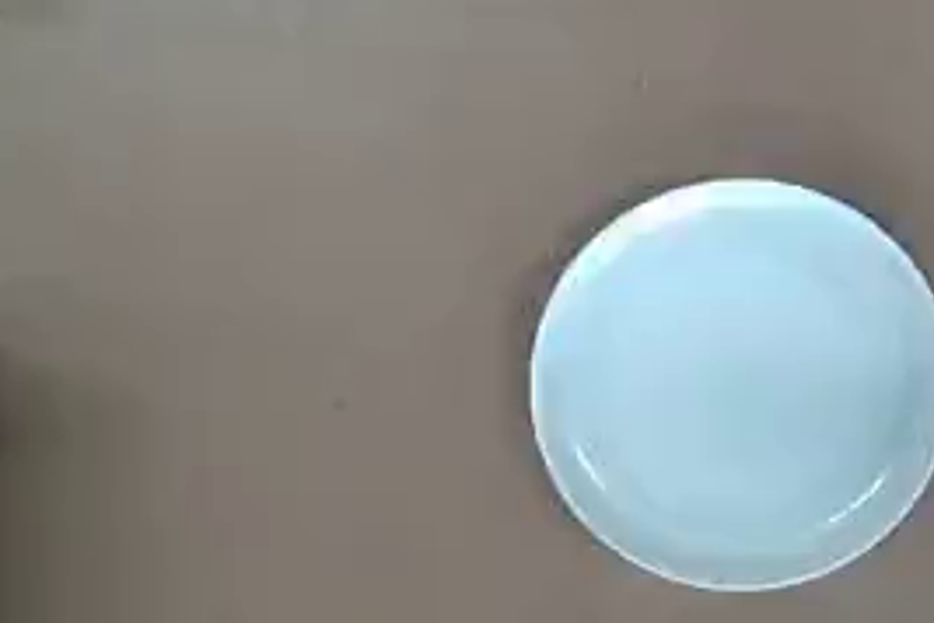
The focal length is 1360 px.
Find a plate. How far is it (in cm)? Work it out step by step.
Location: (739, 348)
Edge pixels: (743, 180), (743, 589)
Size in the image = 589 - 180 = 409 px
Actual size ≈ 18.4 cm
Distance from the camera = focal length · actual size / size in the image = 1360 · 18.4 / 409 = 61.2 cm
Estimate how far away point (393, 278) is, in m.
0.606
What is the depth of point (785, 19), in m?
0.589
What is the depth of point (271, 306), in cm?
60.9
